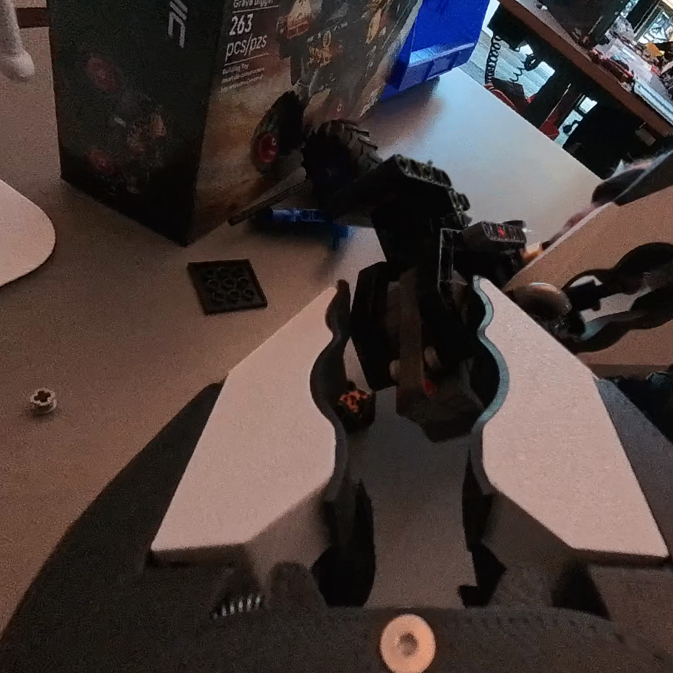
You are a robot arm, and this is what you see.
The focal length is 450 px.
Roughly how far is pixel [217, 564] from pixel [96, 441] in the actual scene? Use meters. 0.15 meters
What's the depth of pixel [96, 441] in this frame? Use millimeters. 191 millimeters
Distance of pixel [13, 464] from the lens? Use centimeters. 18 centimeters
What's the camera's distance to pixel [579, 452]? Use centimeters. 7 centimeters
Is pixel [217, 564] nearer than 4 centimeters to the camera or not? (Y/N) N
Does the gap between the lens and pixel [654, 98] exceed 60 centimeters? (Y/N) Y
